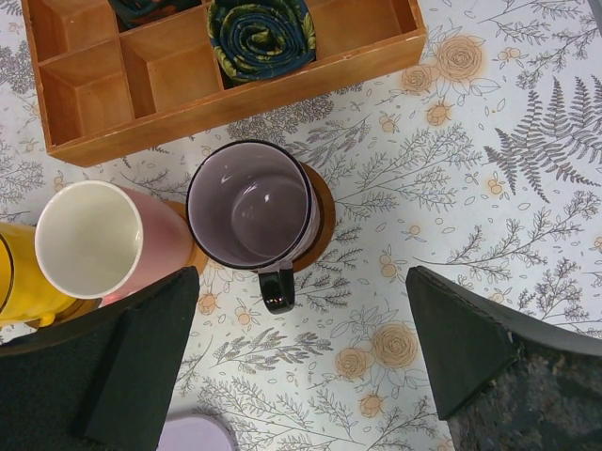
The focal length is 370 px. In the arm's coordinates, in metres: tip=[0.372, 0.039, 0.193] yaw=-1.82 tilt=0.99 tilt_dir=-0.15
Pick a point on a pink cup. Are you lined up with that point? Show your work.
Pink cup: at (95, 240)
Where the gripper would land if lowered vertically: (335, 273)
Gap right in the image: about -0.192 m
Gap up in the image: about 0.026 m
Image right, in the arm's axes = (cos(yaw), sin(yaw)) = (cos(-1.82), sin(-1.82)) = (-0.247, -0.969)
Image up, in the arm's axes = (-sin(yaw), cos(yaw)) = (0.969, -0.247)
Move = gap right * image right + gap up * image up = -0.192 * (-0.247, -0.969) + 0.026 * (0.969, -0.247) = (0.073, 0.180) m
Goal = tip + move = (0.372, 0.039) + (0.073, 0.180) = (0.445, 0.219) m
Length of the move = sqrt(0.073^2 + 0.180^2) = 0.194 m
Lined up (within 0.02 m)? 0.194 >= 0.02, so no
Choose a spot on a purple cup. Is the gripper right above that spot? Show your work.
Purple cup: at (252, 206)
Where the gripper would land if lowered vertically: (335, 273)
Gap right in the image: about -0.074 m
Gap up in the image: about 0.061 m
Image right, in the arm's axes = (cos(yaw), sin(yaw)) = (cos(-1.82), sin(-1.82)) = (-0.247, -0.969)
Image up, in the arm's axes = (-sin(yaw), cos(yaw)) = (0.969, -0.247)
Move = gap right * image right + gap up * image up = -0.074 * (-0.247, -0.969) + 0.061 * (0.969, -0.247) = (0.077, 0.057) m
Goal = tip + move = (0.372, 0.039) + (0.077, 0.057) = (0.449, 0.096) m
Length of the move = sqrt(0.077^2 + 0.057^2) = 0.096 m
Lined up (within 0.02 m)? 0.096 >= 0.02, so no
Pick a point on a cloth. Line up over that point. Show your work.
Cloth: at (263, 42)
Where the gripper would land if lowered vertically: (335, 273)
Gap right in the image: about -0.059 m
Gap up in the image: about 0.202 m
Image right, in the arm's axes = (cos(yaw), sin(yaw)) = (cos(-1.82), sin(-1.82)) = (-0.247, -0.969)
Image up, in the arm's axes = (-sin(yaw), cos(yaw)) = (0.969, -0.247)
Move = gap right * image right + gap up * image up = -0.059 * (-0.247, -0.969) + 0.202 * (0.969, -0.247) = (0.210, 0.007) m
Goal = tip + move = (0.372, 0.039) + (0.210, 0.007) = (0.582, 0.046) m
Length of the move = sqrt(0.210^2 + 0.007^2) = 0.210 m
Already lined up (within 0.02 m)? 0.210 >= 0.02, so no
